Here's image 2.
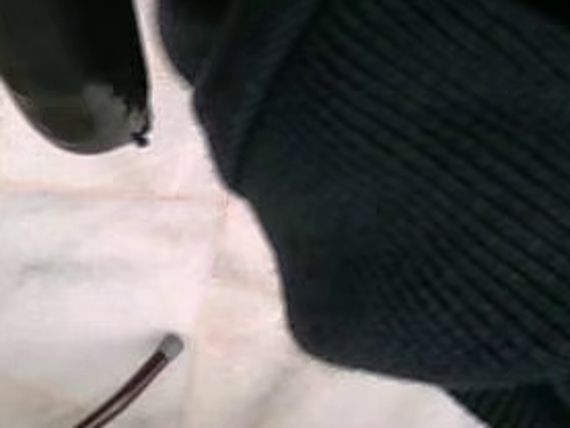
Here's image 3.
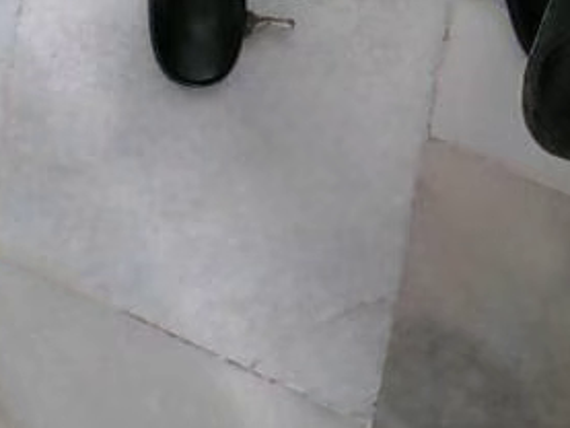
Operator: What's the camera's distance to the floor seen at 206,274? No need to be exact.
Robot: 611 millimeters
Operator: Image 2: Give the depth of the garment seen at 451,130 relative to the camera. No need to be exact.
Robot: 65 millimeters
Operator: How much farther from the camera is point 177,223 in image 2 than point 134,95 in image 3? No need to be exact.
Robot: 297 millimeters
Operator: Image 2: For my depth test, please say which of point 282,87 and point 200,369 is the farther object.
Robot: point 200,369
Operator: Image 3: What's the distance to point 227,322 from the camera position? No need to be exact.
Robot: 615 millimeters
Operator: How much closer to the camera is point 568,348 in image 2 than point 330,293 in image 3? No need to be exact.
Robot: 561 millimeters
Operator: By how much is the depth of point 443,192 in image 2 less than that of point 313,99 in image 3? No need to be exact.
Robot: 551 millimeters
